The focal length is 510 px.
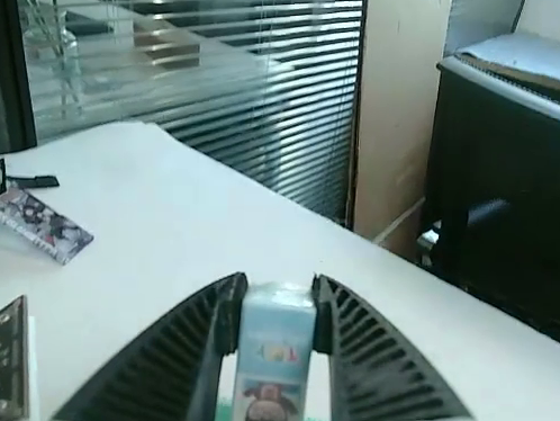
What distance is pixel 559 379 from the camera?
0.406 metres

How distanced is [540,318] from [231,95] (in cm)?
59.6

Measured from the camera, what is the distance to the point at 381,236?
1262 mm

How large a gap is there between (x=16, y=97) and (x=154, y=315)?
0.372 metres

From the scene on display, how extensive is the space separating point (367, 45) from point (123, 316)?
0.723 m

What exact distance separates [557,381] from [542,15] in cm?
136.4

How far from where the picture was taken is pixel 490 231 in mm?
590

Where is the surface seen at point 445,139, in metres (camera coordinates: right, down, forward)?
(0.190, -0.082, 0.576)

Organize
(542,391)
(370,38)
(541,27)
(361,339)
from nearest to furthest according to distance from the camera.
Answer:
(361,339)
(542,391)
(370,38)
(541,27)

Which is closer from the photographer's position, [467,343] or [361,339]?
[361,339]

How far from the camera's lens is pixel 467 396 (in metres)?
0.385

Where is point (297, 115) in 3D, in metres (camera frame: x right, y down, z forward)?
(0.036, -0.195, 1.038)

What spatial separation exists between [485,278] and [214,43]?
1.787 ft

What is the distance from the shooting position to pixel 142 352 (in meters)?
0.102

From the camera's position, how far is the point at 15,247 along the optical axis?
0.483 meters

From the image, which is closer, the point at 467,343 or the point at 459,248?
the point at 467,343

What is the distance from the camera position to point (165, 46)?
0.768m

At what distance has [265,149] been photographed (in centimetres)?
100.9

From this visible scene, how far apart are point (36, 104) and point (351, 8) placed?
63.5cm

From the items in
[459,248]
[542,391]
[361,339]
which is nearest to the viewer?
[361,339]

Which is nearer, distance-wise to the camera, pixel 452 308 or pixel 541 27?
pixel 452 308

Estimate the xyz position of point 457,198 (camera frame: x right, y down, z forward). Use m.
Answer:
(0.216, -0.014, 0.612)

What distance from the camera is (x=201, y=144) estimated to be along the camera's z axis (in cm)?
88.7
